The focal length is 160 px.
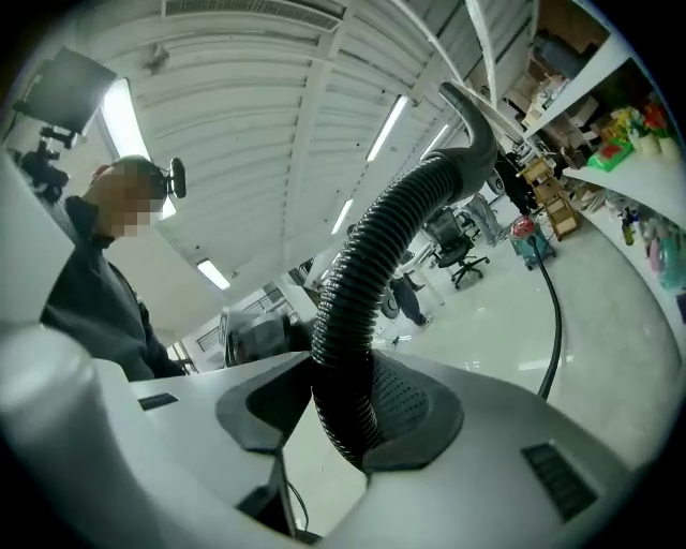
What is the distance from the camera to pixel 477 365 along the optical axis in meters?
0.871

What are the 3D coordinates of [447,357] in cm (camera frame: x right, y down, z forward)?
(94.8, 75.2, 118.4)

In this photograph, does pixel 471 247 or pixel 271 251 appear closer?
pixel 471 247

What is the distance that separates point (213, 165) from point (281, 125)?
887 mm

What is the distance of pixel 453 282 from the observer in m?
2.345

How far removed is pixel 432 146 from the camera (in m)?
3.647

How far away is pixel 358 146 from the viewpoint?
258.0 cm

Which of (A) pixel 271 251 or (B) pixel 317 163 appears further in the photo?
(A) pixel 271 251

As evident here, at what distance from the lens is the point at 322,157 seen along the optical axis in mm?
2312

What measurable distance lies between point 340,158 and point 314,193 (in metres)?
0.839

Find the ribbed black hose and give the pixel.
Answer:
[375, 248]

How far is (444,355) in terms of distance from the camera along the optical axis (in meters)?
1.241

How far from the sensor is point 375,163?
3.444m

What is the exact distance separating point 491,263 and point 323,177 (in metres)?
3.132

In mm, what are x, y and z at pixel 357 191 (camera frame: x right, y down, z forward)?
(465, -2188, 4085)

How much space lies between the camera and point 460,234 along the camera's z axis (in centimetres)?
186.5

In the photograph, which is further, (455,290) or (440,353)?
(455,290)

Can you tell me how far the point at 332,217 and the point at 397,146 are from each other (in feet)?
8.220
